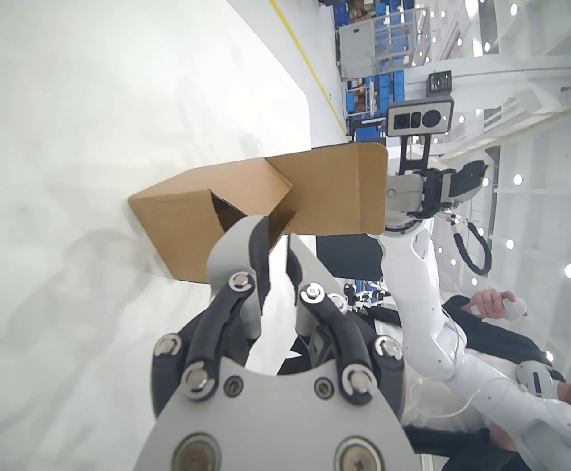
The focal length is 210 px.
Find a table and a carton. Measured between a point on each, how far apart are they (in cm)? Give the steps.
Table: at (112, 111), depth ≈ 14.9 cm
Carton: at (187, 222), depth ≈ 15.0 cm
Offset in the image plane ≈ 10.1 cm
Depth offset = 15.0 - 14.9 = 0.1 cm
Total distance = sqrt(offset in the image plane^2 + depth offset^2) = sqrt(10.1^2 + 0.1^2) = 10.1 cm
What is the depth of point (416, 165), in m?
0.266
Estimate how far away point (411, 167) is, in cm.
27.1
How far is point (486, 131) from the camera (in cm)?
525.3
